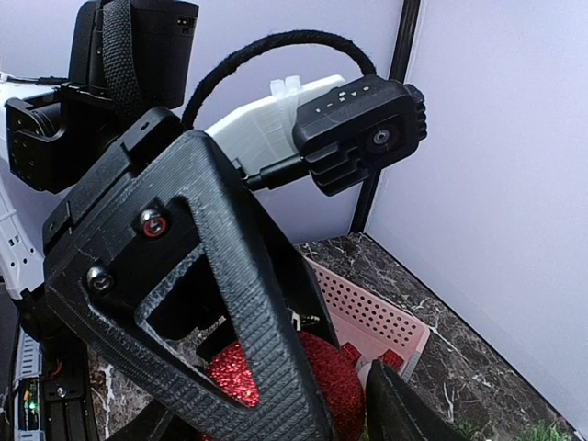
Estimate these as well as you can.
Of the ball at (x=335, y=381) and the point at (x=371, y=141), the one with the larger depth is the point at (x=371, y=141).
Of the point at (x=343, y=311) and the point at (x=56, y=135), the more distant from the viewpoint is the point at (x=343, y=311).
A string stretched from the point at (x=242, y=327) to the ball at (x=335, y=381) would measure 3.4 cm.
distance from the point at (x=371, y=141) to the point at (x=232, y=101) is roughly 49.5 cm
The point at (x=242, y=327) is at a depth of 6.4 cm.
